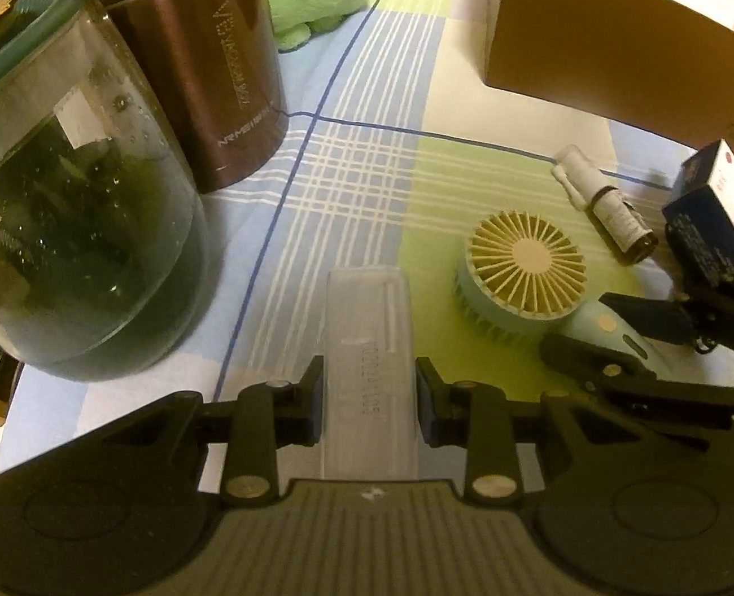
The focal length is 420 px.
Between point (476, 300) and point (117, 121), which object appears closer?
point (117, 121)

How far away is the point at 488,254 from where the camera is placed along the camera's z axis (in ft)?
0.587

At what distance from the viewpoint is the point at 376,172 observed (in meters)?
0.247

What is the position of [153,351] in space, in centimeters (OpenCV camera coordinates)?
(-9.6, 2.6, 17.3)

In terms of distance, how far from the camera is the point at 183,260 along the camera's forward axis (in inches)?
6.34

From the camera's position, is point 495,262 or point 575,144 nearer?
point 495,262

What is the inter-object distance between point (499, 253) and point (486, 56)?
19.7cm

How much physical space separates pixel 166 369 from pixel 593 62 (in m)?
0.332

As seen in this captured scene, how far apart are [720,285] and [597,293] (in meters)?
0.081

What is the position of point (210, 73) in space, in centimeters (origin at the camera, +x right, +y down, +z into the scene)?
(-7.7, -10.7, 17.3)

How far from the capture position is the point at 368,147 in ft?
0.841

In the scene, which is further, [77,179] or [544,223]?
[544,223]

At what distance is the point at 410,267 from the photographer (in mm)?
220

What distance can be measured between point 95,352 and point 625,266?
0.907 ft

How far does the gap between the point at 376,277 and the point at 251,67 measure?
13.5 cm

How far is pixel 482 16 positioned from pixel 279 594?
442mm

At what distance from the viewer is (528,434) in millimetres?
93

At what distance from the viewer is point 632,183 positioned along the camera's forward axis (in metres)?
0.246

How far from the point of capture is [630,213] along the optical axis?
21.0 centimetres

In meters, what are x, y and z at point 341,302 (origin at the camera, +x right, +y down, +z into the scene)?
(-0.009, 0.001, 0.144)

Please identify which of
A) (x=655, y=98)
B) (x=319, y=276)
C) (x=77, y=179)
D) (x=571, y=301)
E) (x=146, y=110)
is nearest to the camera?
(x=77, y=179)

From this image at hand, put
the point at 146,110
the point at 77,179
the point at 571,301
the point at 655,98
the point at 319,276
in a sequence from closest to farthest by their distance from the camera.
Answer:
1. the point at 77,179
2. the point at 146,110
3. the point at 571,301
4. the point at 319,276
5. the point at 655,98

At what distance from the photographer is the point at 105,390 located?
0.185m
